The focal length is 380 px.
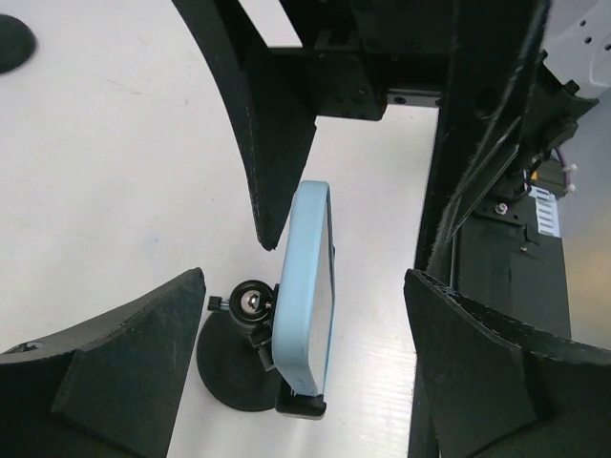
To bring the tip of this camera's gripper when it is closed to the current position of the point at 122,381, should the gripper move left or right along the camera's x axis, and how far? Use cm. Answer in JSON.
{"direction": "left", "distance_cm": 4.1}

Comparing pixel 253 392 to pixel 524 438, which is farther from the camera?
pixel 253 392

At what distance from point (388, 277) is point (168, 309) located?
338 mm

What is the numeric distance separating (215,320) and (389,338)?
7.12 inches

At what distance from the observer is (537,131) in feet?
1.307

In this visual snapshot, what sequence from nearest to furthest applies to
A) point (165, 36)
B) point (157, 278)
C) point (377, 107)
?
point (377, 107), point (157, 278), point (165, 36)

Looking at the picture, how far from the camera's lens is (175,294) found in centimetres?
11.9

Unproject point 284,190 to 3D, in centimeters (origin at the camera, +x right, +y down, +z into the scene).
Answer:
(-1.2, -2.3, 19.3)

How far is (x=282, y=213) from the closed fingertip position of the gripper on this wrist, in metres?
0.055

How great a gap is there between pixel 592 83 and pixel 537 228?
0.177 meters

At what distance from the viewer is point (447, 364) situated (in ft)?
0.345

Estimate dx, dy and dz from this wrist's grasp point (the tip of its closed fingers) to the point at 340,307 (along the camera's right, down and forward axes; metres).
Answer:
(0.036, 0.061, 0.252)

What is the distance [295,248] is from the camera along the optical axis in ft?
0.442

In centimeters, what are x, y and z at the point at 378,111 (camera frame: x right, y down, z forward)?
(3.5, -6.2, 18.7)

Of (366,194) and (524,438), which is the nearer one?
(524,438)

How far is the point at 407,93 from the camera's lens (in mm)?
180

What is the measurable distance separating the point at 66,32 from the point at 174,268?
41.0 centimetres

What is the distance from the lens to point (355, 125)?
1.698 ft

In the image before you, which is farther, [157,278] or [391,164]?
[391,164]

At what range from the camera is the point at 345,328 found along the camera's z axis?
391 millimetres

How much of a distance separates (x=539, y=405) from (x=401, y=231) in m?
0.397

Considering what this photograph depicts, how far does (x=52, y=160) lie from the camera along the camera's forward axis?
0.440 m

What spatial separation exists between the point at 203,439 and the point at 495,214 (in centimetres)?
41.0

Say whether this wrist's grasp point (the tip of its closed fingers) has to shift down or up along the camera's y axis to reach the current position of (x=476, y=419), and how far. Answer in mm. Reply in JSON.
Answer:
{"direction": "down", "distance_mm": 26}

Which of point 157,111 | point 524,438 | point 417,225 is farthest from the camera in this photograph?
point 157,111

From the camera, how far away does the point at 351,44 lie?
0.513 ft

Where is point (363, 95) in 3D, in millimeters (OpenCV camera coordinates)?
(26, -67, 179)
